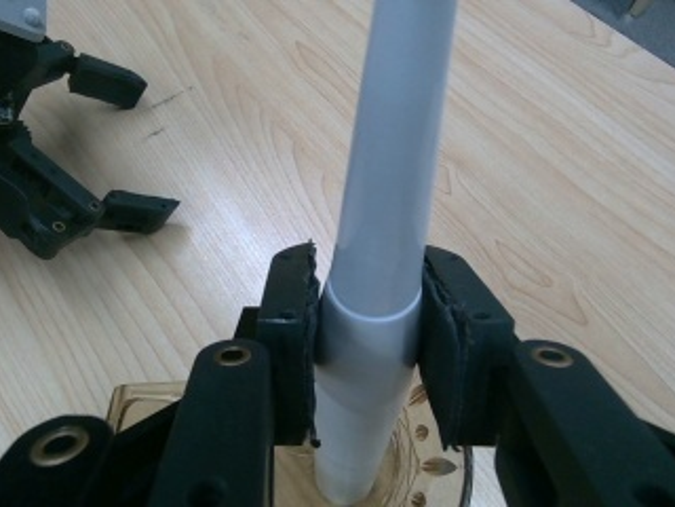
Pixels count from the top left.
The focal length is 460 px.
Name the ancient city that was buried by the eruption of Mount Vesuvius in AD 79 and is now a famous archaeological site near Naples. The city was Pompeii.
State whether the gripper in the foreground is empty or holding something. Holding something
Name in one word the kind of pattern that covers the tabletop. Woodgrain
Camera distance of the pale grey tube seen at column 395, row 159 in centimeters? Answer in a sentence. The camera depth at the pale grey tube seen at column 395, row 159 is 7.6 cm.
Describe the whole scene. A black gripper holds a smooth, pale cylindrical object over a light wood-look surface. Its lower end is at an amber-tinted transparent item with leaf-like markings. Another black gripper with open fingers is visible at the upper left.
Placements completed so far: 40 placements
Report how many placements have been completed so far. 40 placements have been completed so far.
